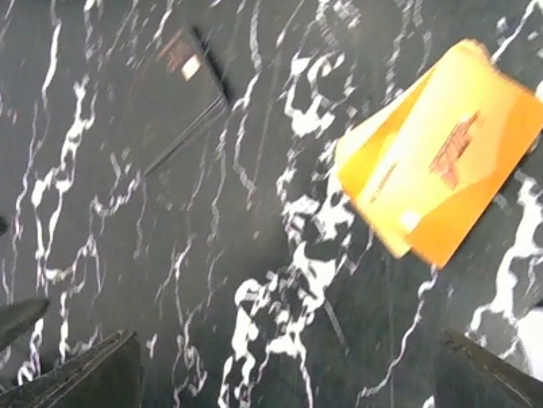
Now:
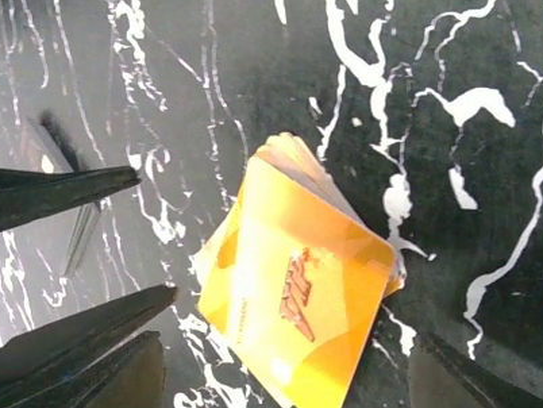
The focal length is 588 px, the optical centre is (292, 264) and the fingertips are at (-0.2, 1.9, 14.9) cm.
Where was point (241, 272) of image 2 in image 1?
[400, 139]
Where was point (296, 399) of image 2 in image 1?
[416, 242]
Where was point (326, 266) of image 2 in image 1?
[490, 124]
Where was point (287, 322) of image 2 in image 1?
[433, 175]
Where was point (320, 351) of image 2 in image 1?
[458, 195]
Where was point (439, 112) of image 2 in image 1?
out of view
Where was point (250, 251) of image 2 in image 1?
[418, 120]
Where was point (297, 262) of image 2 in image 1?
[463, 124]
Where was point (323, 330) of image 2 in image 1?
[469, 176]
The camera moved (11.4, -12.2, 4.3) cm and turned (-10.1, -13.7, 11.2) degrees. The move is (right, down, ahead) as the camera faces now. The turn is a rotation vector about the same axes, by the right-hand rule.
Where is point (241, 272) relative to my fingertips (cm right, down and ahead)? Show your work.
Match in image 1: (400, 139)
Lens distortion: small
Corrected for the turn = (400, 139) rotated by (10.1, 13.7, -11.2) degrees = (524, -25)
Shift in y = -25 - 272 = -297 px
Pixels from centre = -25 - 264 = -289 px
Depth = (focal length × move down - pixels from centre × move ahead) / shift = (588 × (-12.2) - (-289) × 4.3) / (-297) = (-7173.6 - (-1242.7)) / (-297) = -5930.9 / (-297) = 20.0 cm
Right of the camera = (x - centre x) × depth / focal length = (241 - 292) × 20.0 / 588 = -1.7 cm
Down from the camera = (y - centre y) × depth / focal length = (272 - 264) × 20.0 / 588 = 0.3 cm
Offset = (right, down, depth) - fingertips = (-1.7, 0.3, 20.0) - (-0.2, 1.9, 14.9) = (-1.5, -1.6, 5.1) cm
Between the fingers? no
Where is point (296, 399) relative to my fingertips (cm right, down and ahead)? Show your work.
Match in image 1: (416, 242)
Lens distortion: small
Corrected for the turn = (416, 242) rotated by (10.1, 13.7, -11.2) degrees = (561, 89)
Shift in y = 89 - 399 = -310 px
Pixels from centre = 89 - 264 = -175 px
Depth = (focal length × move down - pixels from centre × move ahead) / shift = (588 × (-12.2) - (-175) × 4.3) / (-310) = (-7173.6 - (-752.5)) / (-310) = -6421.1 / (-310) = 20.7 cm
Right of the camera = (x - centre x) × depth / focal length = (296 - 292) × 20.7 / 588 = 0.1 cm
Down from the camera = (y - centre y) × depth / focal length = (399 - 264) × 20.7 / 588 = 4.8 cm
Offset = (right, down, depth) - fingertips = (0.1, 4.8, 20.7) - (-0.2, 1.9, 14.9) = (0.3, 2.9, 5.8) cm
Between the fingers? no
